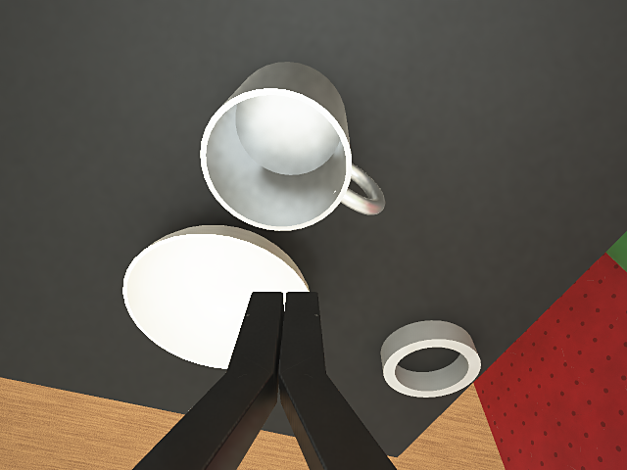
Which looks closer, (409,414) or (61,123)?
(61,123)

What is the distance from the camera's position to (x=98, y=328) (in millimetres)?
394

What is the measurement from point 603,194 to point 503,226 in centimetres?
7.6

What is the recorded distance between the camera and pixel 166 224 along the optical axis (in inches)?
12.31

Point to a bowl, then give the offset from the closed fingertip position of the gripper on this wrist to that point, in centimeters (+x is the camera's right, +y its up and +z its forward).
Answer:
[204,288], offset (-9.7, -2.8, 23.1)

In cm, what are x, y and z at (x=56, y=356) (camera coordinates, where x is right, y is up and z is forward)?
(-30.7, -14.6, 42.7)

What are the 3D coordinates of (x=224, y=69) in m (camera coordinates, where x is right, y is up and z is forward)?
(-0.059, 0.111, 0.239)

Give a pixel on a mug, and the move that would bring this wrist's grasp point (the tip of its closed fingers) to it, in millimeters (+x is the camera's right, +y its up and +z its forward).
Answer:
(284, 151), offset (-13, 86, 151)

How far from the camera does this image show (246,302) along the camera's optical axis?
1.165 ft

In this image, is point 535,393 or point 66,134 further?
point 535,393

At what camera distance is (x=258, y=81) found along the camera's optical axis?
0.19m

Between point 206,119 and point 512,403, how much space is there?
0.67m

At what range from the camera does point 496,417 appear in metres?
0.64

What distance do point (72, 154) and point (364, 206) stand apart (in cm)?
23.2

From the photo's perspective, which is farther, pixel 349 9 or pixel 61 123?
pixel 61 123

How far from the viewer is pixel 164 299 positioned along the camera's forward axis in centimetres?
32.7

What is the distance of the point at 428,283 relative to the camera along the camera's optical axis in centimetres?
34.0

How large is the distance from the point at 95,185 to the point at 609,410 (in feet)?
2.13

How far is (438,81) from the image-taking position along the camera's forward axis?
23.9 centimetres
